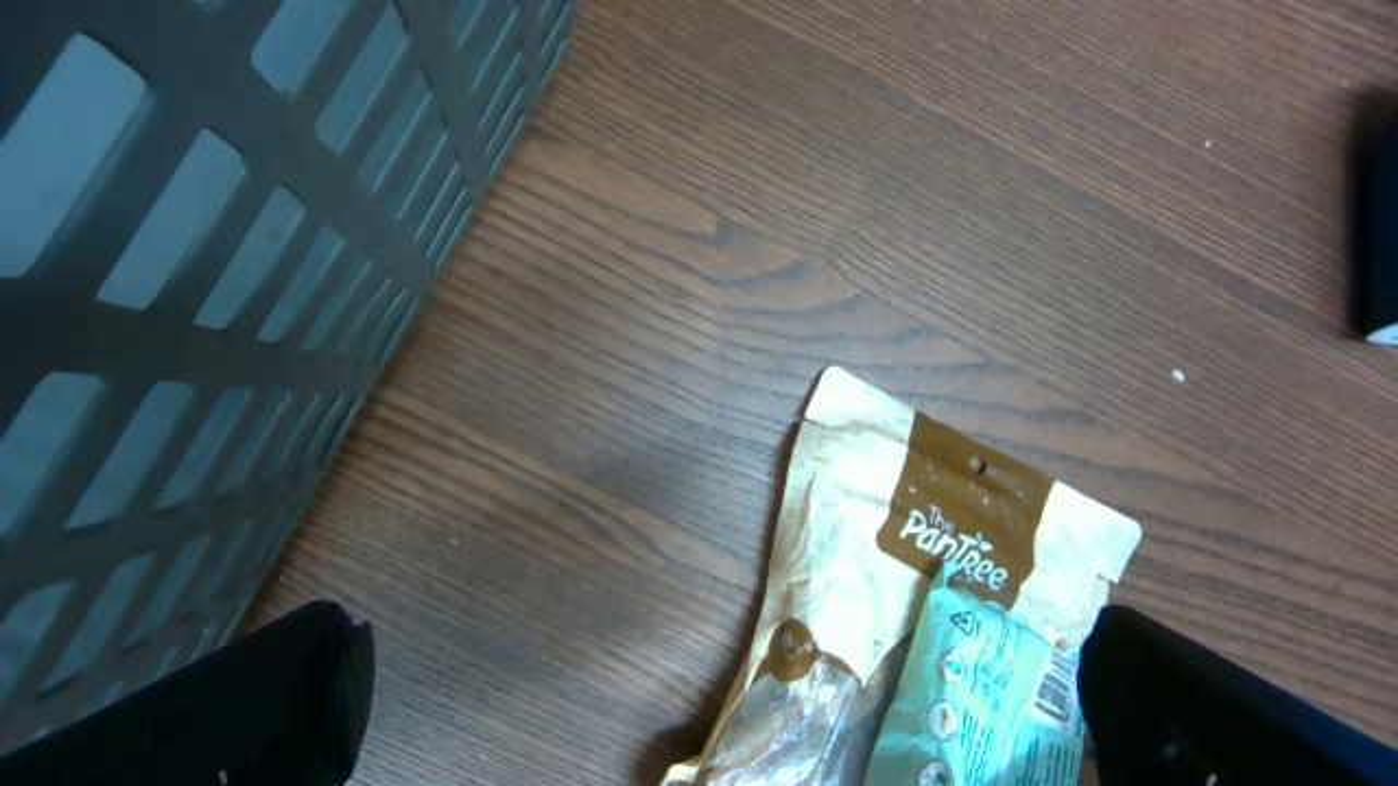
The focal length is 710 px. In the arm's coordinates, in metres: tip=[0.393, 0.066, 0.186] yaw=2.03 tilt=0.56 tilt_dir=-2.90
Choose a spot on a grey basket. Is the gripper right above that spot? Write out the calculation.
Grey basket: pixel (254, 143)
Going straight down, the gripper lands at: (635, 520)
Error right in the picture ≈ -0.069 m
Error up in the picture ≈ 0.074 m
Picture right, in the arm's axes = (cos(yaw), sin(yaw)) = (cos(2.03), sin(2.03)) = (-0.443, 0.896)
Picture up, in the arm's axes = (-sin(yaw), cos(yaw)) = (-0.896, -0.443)
Move = error right × picture right + error up × picture up = -0.069 × (-0.443, 0.896) + 0.074 × (-0.896, -0.443) = (-0.036, -0.095) m
Goal = tip + move = (0.393, 0.066) + (-0.036, -0.095) = (0.357, -0.029) m
Distance to move = √((-0.036)² + (-0.095)²) = 0.102 m
Lined up (within 0.02 m)? 0.102 ≥ 0.02, so no
